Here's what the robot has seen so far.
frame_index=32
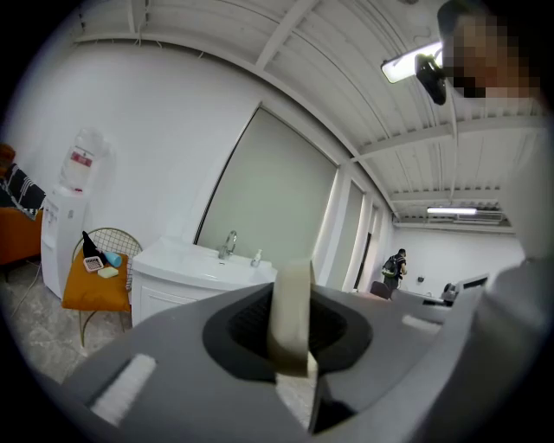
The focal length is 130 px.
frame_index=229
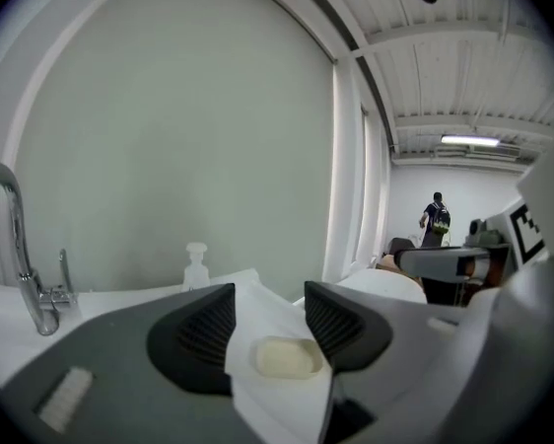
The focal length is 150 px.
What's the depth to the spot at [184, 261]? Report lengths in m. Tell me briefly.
Close to 0.40 m.

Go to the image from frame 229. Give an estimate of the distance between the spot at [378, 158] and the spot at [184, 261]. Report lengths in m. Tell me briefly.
About 2.21 m apart.

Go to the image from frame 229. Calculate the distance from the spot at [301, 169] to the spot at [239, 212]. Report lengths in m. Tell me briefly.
Best guess: 0.43 m.

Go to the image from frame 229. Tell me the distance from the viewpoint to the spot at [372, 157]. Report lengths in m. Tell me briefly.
Close to 1.65 m.

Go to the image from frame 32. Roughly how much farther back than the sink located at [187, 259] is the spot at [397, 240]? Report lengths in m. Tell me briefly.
About 2.40 m.

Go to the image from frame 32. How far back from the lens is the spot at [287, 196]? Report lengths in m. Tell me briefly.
Roughly 1.54 m from the viewpoint.

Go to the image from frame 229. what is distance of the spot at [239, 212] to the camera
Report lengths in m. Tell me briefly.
I'd say 0.53 m.

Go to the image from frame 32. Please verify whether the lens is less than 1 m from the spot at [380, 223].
no

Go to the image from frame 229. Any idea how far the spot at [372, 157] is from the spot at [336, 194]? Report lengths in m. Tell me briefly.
About 1.20 m.

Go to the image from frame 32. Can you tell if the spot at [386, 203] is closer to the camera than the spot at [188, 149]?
no

